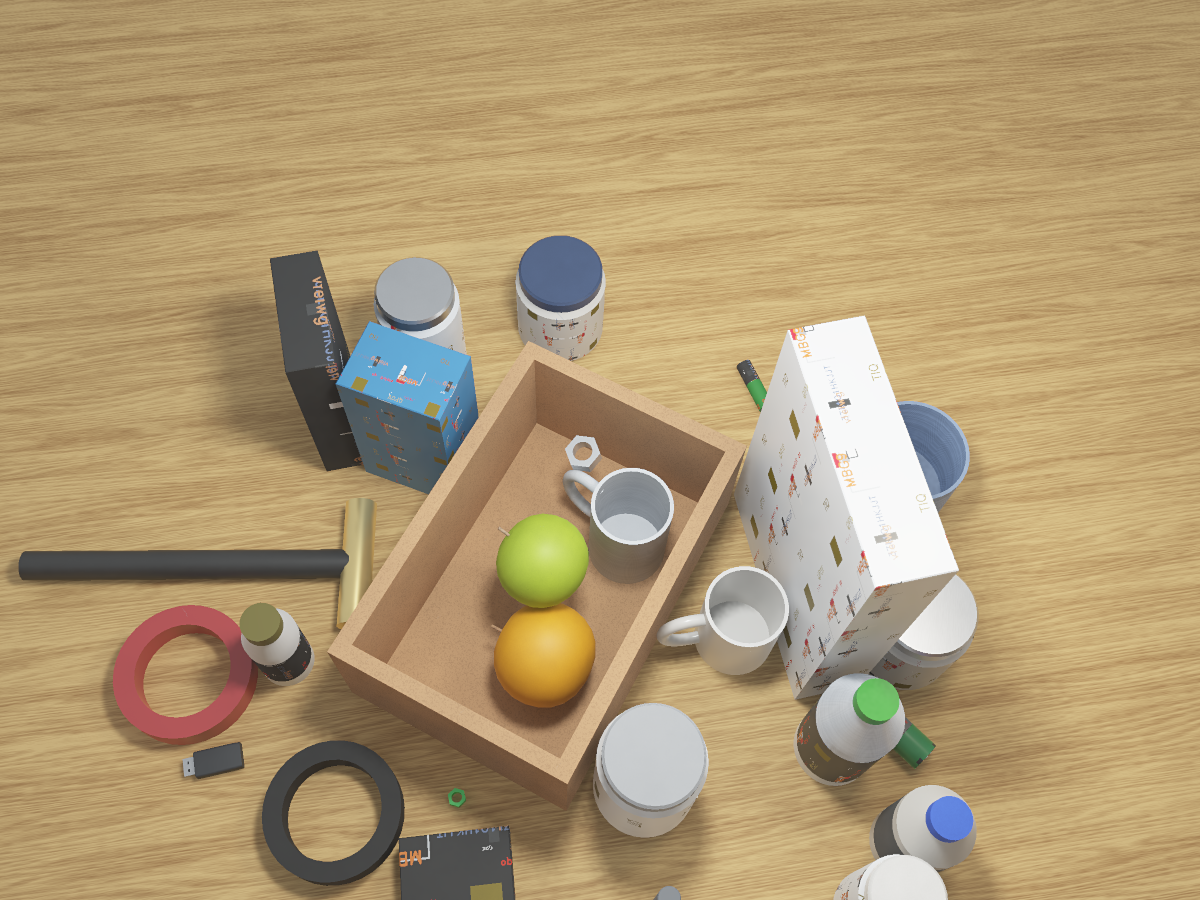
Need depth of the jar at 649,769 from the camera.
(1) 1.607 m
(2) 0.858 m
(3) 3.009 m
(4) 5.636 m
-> (2) 0.858 m
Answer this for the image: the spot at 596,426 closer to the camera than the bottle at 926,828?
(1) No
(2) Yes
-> (1) No
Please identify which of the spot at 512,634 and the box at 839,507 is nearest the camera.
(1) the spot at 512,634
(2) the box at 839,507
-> (2) the box at 839,507
